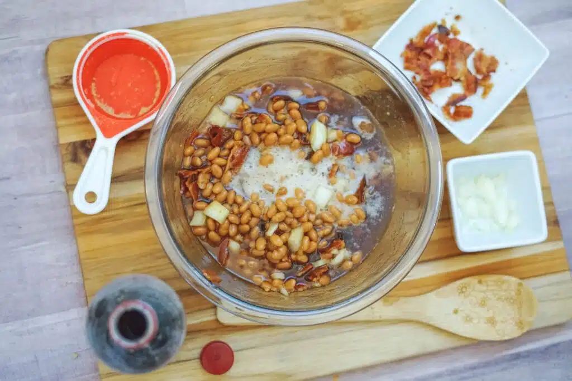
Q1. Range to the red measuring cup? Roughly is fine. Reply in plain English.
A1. As far as I can tell, the red measuring cup is 70 centimeters from the camera.

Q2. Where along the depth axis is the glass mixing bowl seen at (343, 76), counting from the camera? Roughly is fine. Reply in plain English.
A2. The range from the camera to the glass mixing bowl seen at (343, 76) is 69 centimeters.

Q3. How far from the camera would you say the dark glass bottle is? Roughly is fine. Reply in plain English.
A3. The dark glass bottle sits 61 centimeters from the camera.

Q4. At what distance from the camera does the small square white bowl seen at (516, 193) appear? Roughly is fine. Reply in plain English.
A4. The z-distance from the camera to the small square white bowl seen at (516, 193) is 72 centimeters.

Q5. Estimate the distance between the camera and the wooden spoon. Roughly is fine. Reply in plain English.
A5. The distance from the camera to the wooden spoon comes out to 71 centimeters.

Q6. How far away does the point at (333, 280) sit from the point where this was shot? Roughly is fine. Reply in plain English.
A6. The point at (333, 280) appears at a camera distance of 69 centimeters.

